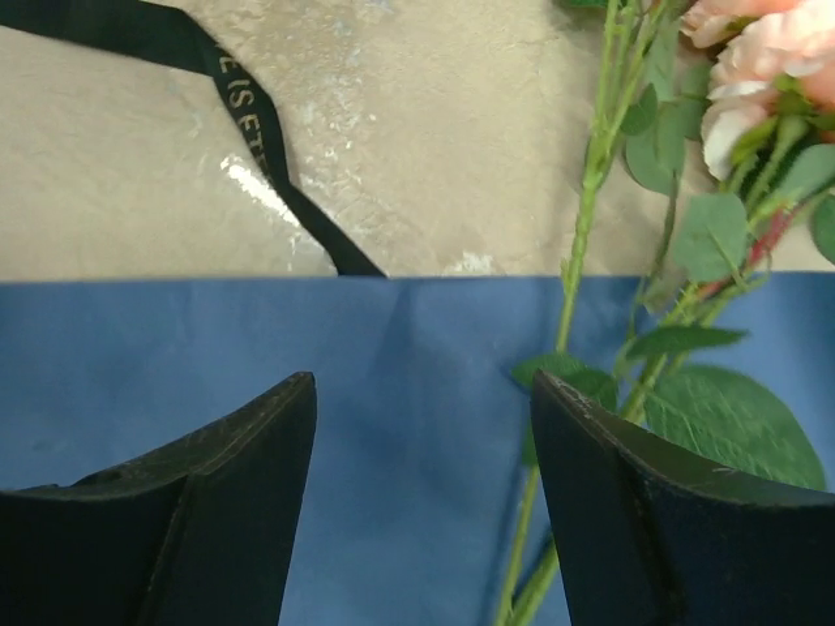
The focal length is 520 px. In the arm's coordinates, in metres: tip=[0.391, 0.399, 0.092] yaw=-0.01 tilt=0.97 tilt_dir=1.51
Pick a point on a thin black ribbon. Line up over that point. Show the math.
Thin black ribbon: pixel (163, 35)
Spot straight below the gripper: (412, 377)
Gap right in the picture ≈ -0.108 m
Gap up in the picture ≈ 0.145 m
Picture right, in the arm's axes = (cos(yaw), sin(yaw)) = (cos(-0.01), sin(-0.01)) = (1.000, -0.010)
Picture up, in the arm's axes = (-sin(yaw), cos(yaw)) = (0.010, 1.000)
Move = gap right × picture right + gap up × picture up = -0.108 × (1.000, -0.010) + 0.145 × (0.010, 1.000) = (-0.107, 0.146) m
New position = tip + move = (0.391, 0.399) + (-0.107, 0.146) = (0.284, 0.545) m
Length of the move = √((-0.107)² + 0.146²) = 0.181 m
Lined up already (within 0.02 m)? 0.181 ≥ 0.02, so no
